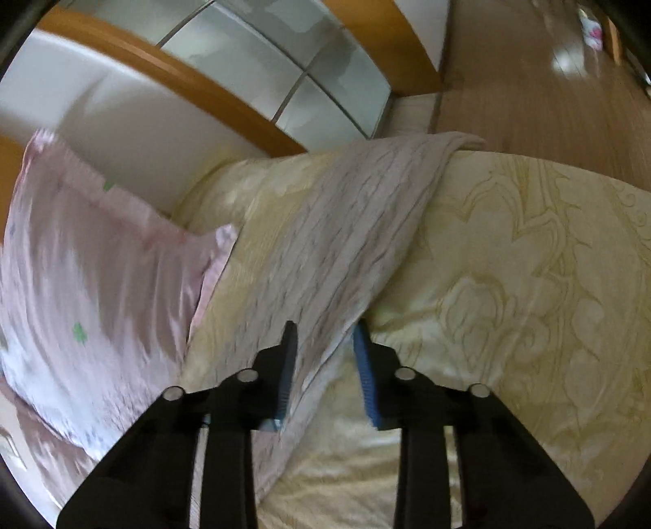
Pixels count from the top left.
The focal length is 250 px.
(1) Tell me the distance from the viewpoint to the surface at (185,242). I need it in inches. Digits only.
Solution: 10
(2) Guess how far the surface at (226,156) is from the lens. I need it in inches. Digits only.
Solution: 15
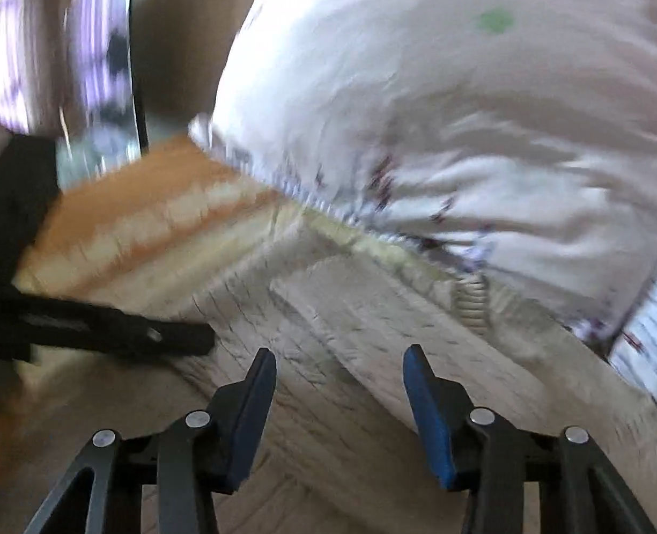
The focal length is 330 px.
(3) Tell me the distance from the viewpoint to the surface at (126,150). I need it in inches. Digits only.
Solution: 27
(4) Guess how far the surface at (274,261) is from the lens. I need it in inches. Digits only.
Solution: 10
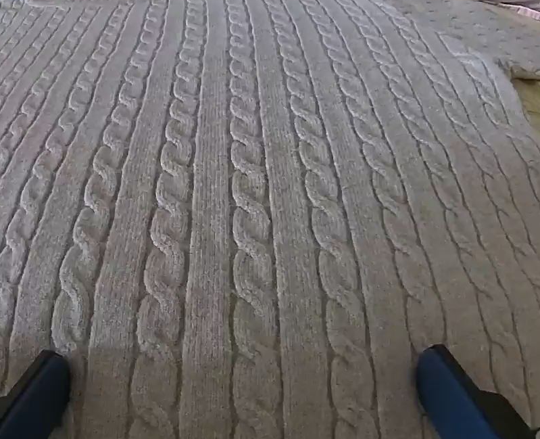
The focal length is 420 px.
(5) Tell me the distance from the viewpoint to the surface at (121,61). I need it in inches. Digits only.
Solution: 8
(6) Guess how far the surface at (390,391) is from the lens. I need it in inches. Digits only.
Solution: 4
